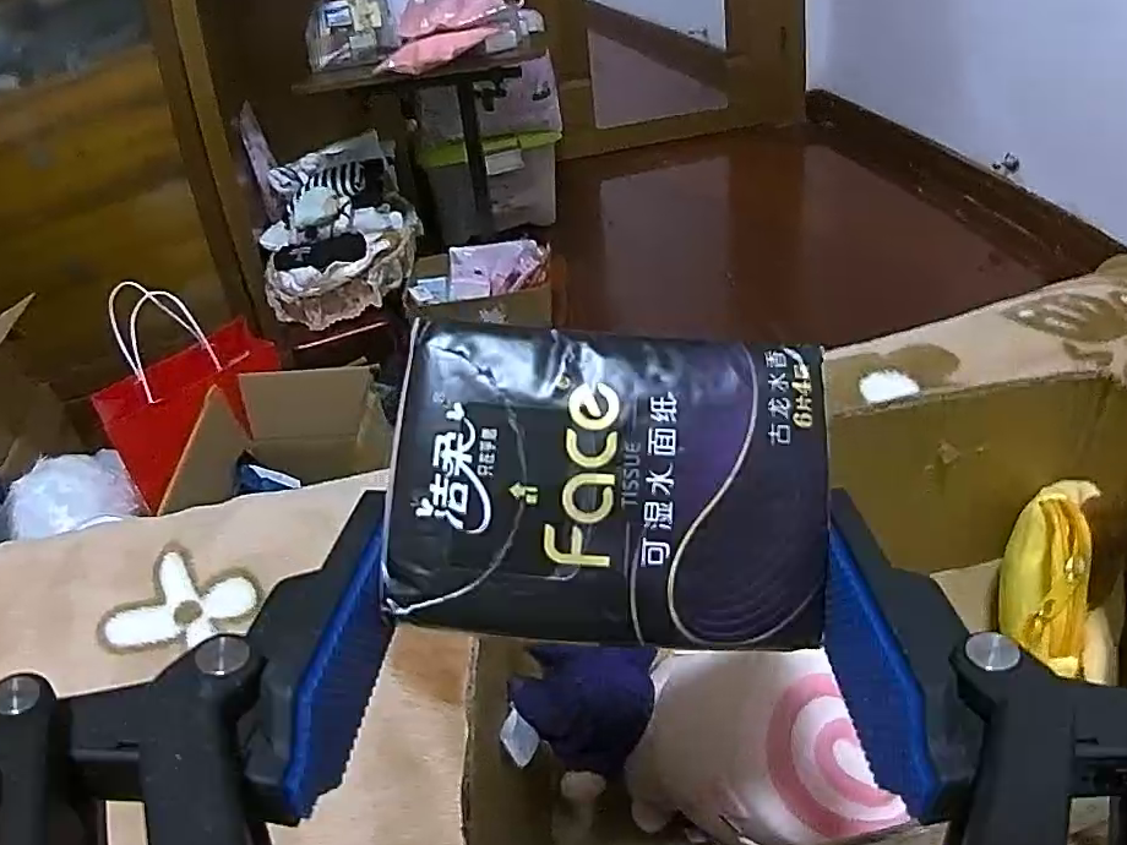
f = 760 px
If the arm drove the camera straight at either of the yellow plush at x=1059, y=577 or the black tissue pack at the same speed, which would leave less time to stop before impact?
the black tissue pack
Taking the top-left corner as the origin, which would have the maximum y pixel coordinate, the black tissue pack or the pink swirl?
the pink swirl
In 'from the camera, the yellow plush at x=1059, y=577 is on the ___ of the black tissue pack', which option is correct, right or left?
right
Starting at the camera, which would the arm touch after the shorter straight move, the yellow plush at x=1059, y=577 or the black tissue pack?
the black tissue pack
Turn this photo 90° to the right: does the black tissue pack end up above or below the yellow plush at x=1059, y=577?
above
